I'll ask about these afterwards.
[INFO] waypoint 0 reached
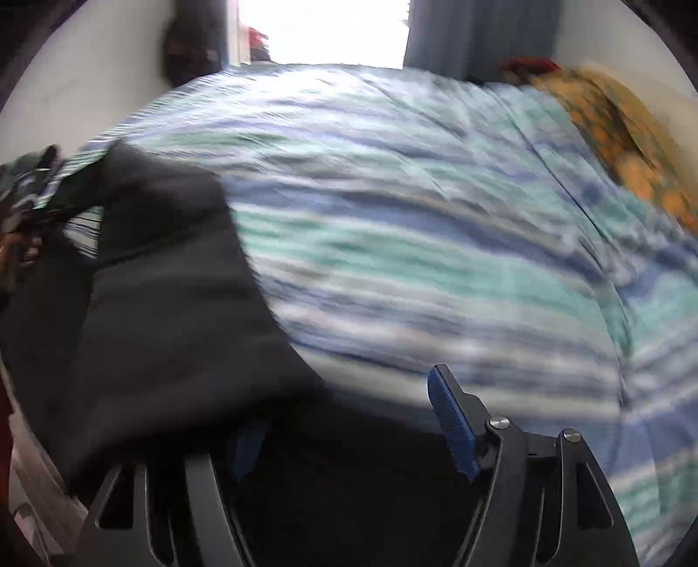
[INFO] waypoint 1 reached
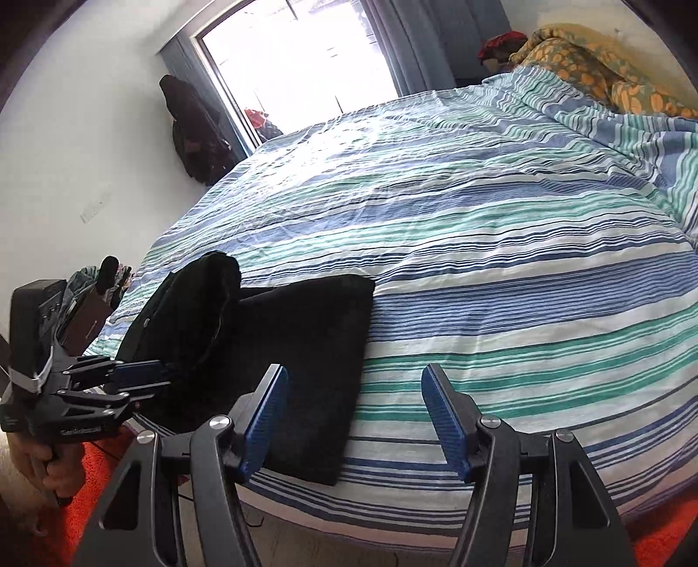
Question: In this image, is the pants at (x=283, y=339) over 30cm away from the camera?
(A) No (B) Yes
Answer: (A)

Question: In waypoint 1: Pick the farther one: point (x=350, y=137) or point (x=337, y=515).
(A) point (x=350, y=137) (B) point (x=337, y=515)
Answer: (A)

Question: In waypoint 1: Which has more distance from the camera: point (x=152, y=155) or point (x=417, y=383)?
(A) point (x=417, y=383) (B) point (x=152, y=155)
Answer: (B)

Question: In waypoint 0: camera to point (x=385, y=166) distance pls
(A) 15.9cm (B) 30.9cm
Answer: (B)

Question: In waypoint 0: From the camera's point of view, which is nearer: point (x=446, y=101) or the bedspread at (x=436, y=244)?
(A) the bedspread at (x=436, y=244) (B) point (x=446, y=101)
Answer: (A)

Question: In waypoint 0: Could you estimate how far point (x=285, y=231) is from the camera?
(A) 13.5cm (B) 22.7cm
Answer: (B)

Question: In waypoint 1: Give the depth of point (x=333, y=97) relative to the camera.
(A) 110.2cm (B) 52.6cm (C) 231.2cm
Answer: (C)

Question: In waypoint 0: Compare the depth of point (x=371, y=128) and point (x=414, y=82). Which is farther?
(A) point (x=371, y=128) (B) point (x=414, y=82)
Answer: (B)

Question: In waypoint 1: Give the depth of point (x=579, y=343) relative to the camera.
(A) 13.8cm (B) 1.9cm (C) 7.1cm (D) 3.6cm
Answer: (A)

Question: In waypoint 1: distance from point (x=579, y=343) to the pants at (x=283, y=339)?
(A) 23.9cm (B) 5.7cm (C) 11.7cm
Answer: (A)

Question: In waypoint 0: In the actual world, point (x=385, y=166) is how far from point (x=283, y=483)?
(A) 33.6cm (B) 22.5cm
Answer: (A)

